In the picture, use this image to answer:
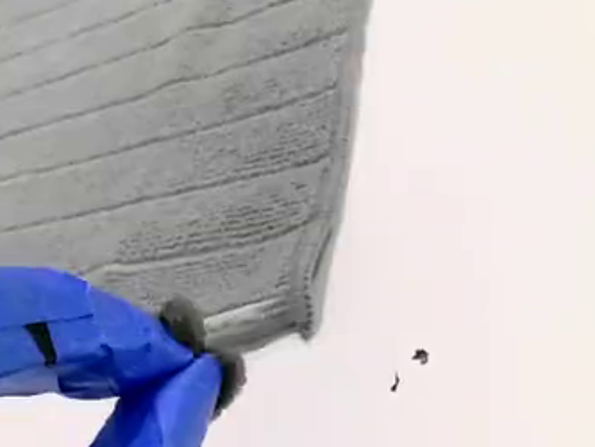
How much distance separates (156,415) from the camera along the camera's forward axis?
114 millimetres

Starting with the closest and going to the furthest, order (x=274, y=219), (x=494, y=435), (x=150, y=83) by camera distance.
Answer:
(x=494, y=435) → (x=274, y=219) → (x=150, y=83)

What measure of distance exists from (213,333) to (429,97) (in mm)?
89

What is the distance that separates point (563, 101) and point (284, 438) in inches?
4.26

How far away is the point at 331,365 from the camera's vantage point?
7.50 inches

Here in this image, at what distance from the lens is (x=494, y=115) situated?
21.5 centimetres

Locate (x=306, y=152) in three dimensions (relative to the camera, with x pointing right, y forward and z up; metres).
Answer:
(0.003, 0.236, 0.020)

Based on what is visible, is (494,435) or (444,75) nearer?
(494,435)

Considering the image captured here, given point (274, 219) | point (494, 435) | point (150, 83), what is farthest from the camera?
point (150, 83)

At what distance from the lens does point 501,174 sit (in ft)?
0.66

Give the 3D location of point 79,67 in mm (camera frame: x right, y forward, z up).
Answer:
(-89, 334, 64)

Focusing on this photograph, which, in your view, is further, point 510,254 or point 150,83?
point 150,83

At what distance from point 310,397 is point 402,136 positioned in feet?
0.26

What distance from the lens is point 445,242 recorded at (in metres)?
0.20

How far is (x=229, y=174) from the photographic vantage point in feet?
0.80

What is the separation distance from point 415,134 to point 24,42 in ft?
0.74

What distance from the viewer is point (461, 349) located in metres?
0.18

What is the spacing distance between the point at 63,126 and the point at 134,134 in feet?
0.14

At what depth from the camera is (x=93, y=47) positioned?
34.0 centimetres

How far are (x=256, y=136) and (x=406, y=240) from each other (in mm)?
70

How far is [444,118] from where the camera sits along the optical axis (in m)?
0.22

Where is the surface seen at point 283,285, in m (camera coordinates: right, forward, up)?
(-0.004, 0.206, -0.016)
